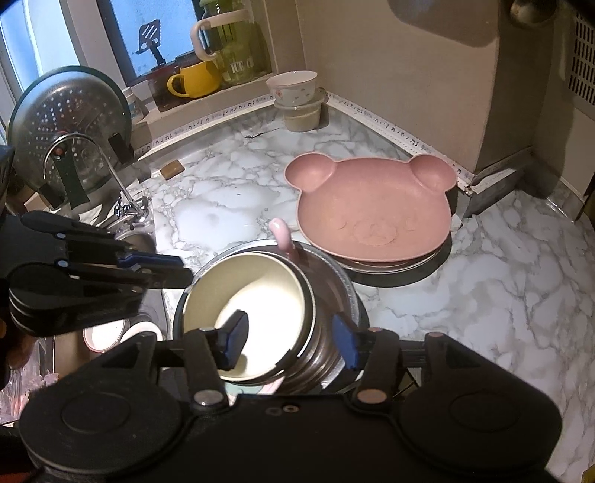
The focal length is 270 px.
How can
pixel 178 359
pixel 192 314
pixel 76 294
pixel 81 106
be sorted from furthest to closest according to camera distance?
pixel 81 106
pixel 192 314
pixel 76 294
pixel 178 359

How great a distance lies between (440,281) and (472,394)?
295 millimetres

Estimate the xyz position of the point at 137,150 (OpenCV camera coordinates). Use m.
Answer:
(-0.358, -0.234, 0.535)

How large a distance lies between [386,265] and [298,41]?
56.5cm

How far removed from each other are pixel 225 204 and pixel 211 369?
41.9 cm

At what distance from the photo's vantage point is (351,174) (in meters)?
0.370

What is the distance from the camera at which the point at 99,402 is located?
0.144ft

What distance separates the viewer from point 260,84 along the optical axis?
1.848ft

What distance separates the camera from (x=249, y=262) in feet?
0.820

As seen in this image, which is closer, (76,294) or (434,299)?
(76,294)

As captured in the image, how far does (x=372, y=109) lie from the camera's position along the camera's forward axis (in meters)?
0.455

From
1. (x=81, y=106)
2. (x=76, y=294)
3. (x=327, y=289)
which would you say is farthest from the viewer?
(x=81, y=106)

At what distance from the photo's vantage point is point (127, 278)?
154mm

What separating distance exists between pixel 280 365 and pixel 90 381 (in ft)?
0.504

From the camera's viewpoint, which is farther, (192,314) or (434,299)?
(434,299)

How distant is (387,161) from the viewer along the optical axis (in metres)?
0.354

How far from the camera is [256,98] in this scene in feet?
1.926

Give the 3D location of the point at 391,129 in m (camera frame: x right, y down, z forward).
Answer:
(0.176, -0.216, 0.431)

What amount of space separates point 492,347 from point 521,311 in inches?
2.91

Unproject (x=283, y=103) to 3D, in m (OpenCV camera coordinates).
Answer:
(-0.018, -0.316, 0.529)

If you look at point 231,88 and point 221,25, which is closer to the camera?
point 221,25

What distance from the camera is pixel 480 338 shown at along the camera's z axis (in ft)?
0.829

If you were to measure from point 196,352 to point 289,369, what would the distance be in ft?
0.446
